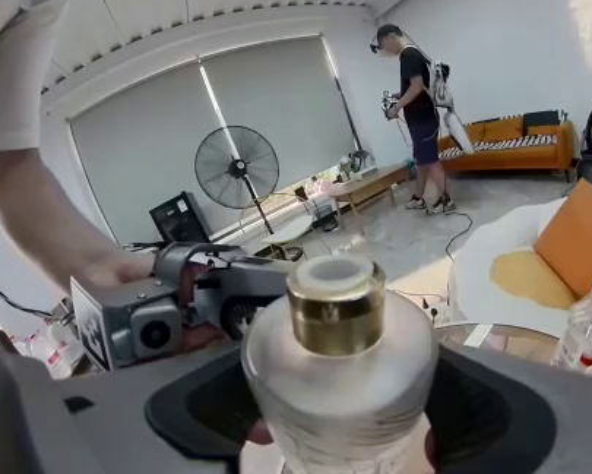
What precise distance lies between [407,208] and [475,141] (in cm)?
139.9

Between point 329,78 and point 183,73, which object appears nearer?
point 183,73

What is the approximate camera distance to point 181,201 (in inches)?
80.43

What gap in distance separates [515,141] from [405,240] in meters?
1.81

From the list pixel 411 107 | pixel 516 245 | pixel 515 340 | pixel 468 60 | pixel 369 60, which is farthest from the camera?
pixel 369 60

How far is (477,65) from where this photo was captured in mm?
1744

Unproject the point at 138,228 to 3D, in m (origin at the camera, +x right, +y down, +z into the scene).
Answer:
(-1.939, -0.091, 2.516)

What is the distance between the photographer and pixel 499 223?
82.6cm

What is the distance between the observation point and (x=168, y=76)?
2.25 m

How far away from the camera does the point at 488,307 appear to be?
561mm

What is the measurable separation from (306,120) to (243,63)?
1154 millimetres

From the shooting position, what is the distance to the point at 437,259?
50.20 inches

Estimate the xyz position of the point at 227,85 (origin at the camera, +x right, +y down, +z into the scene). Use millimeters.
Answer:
(-942, -1898, 2503)

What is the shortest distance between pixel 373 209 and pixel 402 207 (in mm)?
417

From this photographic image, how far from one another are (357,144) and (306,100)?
1.04 m

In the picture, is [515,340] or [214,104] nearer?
[515,340]

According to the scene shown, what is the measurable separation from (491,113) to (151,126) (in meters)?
4.26

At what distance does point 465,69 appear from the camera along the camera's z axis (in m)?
1.91

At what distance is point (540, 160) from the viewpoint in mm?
1247

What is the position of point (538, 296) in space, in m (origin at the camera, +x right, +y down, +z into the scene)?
(0.804, 0.212, 0.458)

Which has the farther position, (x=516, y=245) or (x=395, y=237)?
(x=395, y=237)

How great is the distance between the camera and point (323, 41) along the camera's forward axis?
104.65 inches

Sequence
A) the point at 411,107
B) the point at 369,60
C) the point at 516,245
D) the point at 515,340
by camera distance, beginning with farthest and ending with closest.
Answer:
1. the point at 369,60
2. the point at 411,107
3. the point at 516,245
4. the point at 515,340
